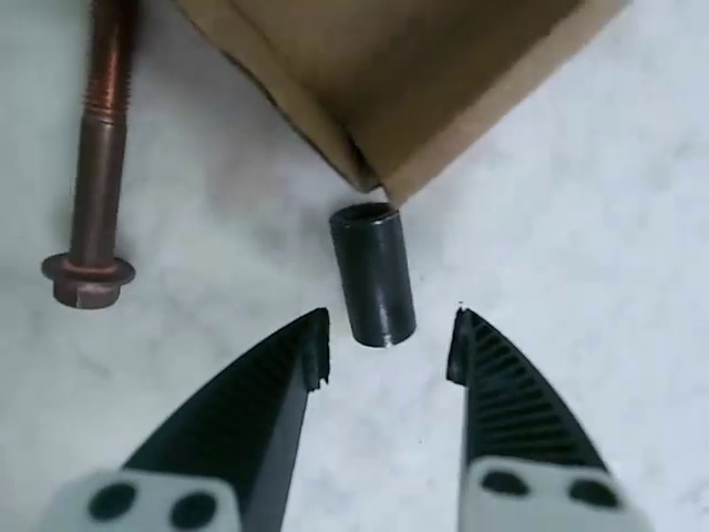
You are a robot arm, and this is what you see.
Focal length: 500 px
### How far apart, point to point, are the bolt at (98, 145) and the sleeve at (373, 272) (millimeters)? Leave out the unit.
76

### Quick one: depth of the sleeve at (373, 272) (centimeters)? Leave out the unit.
13.2

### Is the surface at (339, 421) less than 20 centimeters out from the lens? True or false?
True.

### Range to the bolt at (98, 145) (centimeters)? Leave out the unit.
12.4

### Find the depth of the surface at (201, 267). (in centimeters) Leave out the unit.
14.2

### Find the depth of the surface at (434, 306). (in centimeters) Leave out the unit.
15.0

